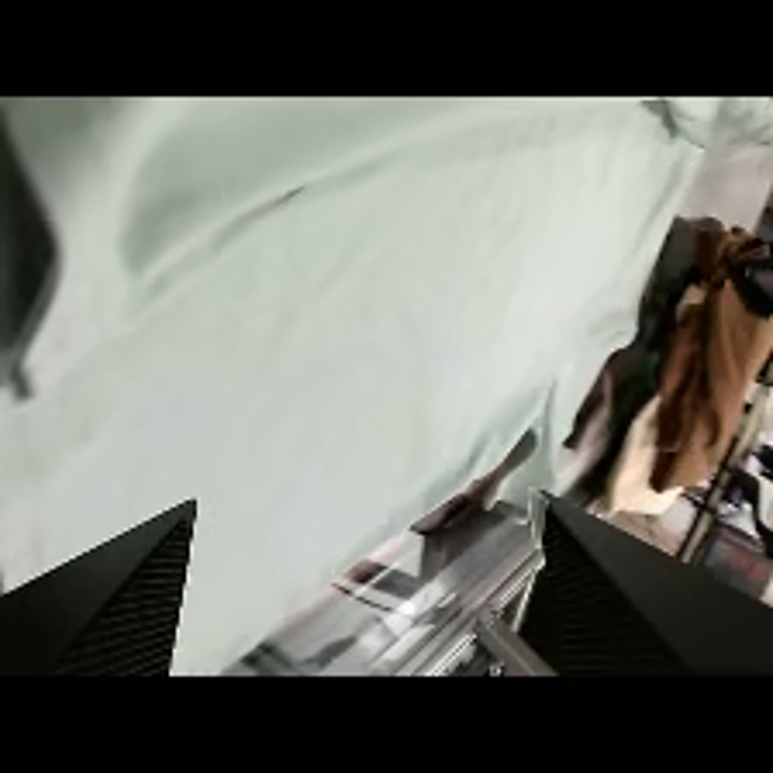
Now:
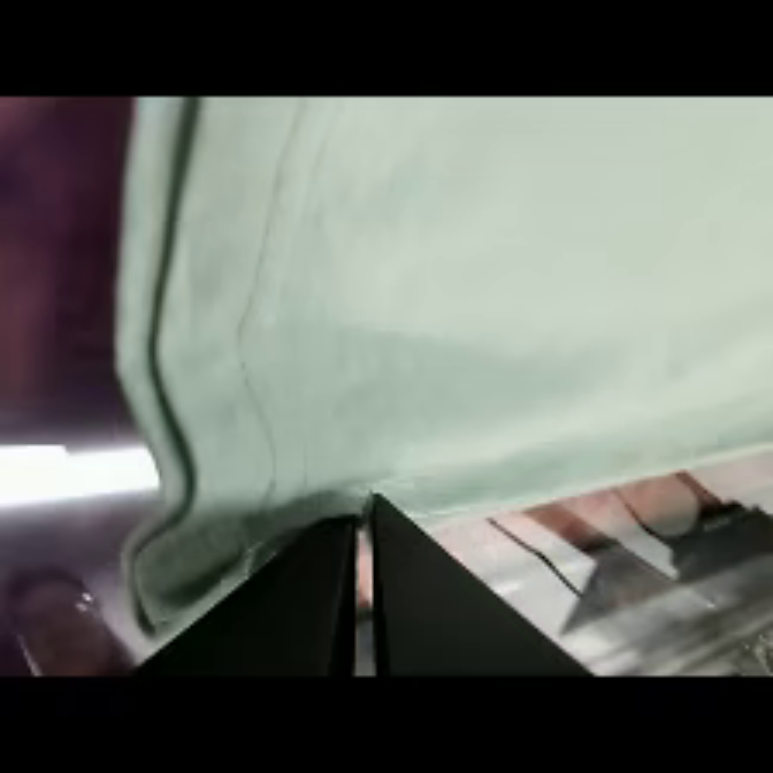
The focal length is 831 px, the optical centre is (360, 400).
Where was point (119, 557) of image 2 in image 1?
out of view
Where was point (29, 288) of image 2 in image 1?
out of view
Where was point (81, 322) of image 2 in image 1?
out of view
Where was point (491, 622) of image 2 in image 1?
on the gripper
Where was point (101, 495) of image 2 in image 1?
out of view
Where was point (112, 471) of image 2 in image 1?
out of view
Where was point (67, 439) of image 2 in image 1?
out of view
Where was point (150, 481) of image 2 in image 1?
out of view
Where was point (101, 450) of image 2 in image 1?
out of view
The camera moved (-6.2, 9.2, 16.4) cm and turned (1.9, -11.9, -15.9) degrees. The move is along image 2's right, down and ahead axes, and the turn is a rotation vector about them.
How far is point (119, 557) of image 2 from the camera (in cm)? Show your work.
Match in image 1: out of view, so can't triangulate
Estimated depth ≈ 15.3 cm
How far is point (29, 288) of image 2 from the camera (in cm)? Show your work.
Match in image 1: out of view, so can't triangulate
Estimated depth ≈ 11.2 cm
